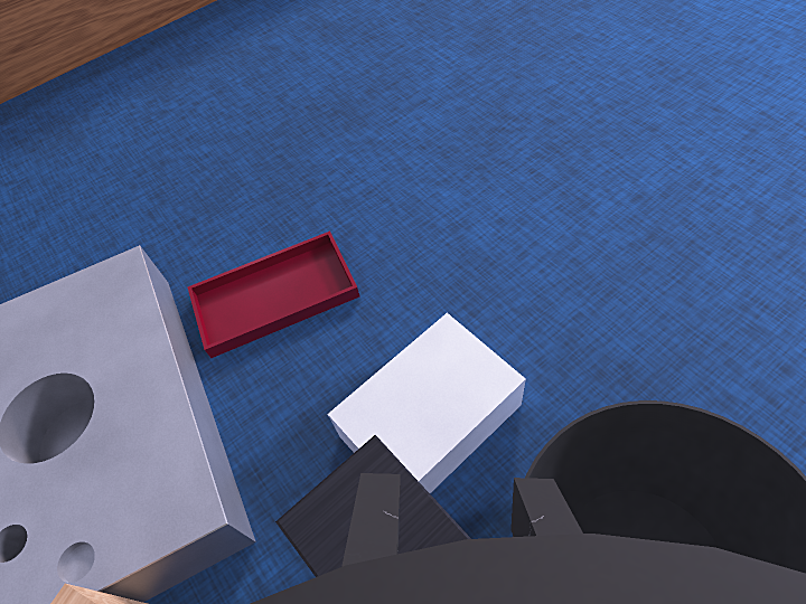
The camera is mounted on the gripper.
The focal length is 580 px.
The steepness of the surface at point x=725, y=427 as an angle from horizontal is 84°.
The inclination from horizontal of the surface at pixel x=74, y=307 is 0°.
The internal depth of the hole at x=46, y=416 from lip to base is 3.3 centimetres.
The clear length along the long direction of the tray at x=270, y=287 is 9.1 centimetres.
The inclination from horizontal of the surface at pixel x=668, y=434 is 71°.
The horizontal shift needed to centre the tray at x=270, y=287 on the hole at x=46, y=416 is 13.1 centimetres.
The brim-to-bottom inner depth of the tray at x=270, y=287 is 0.8 centimetres.
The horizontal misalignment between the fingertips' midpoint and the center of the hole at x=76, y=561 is 16.4 centimetres.
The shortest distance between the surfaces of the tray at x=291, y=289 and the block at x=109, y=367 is 0.9 centimetres.
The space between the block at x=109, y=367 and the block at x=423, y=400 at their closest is 5.7 centimetres.
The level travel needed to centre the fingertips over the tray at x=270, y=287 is 20.2 centimetres.
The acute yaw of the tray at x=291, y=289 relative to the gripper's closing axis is 25°.
